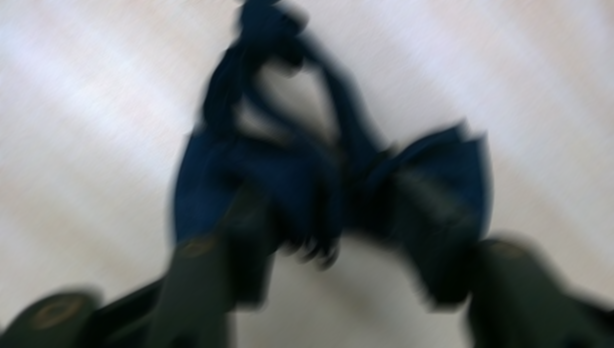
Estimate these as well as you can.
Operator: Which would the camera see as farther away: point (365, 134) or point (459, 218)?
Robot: point (365, 134)
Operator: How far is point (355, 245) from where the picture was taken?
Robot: 12.7 cm
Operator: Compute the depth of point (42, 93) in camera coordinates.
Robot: 11.6 cm
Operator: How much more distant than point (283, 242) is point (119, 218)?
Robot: 2.3 cm
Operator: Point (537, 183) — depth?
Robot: 12.7 cm
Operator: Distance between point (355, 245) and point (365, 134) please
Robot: 4.9 cm
